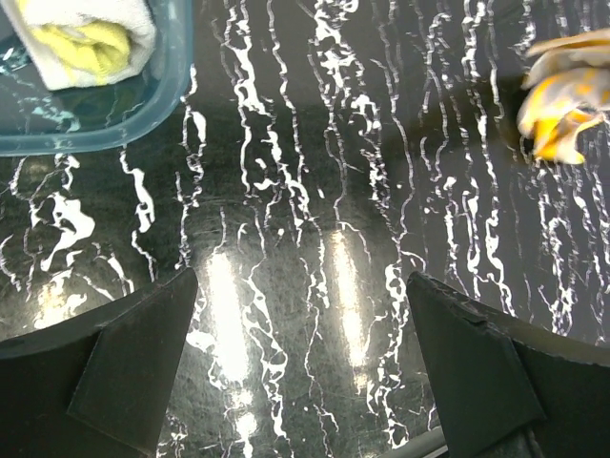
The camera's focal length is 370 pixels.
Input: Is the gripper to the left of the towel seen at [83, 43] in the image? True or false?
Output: False
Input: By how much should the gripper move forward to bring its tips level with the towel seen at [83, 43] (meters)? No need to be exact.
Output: About 0.18 meters
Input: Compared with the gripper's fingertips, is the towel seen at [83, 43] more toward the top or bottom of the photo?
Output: Top
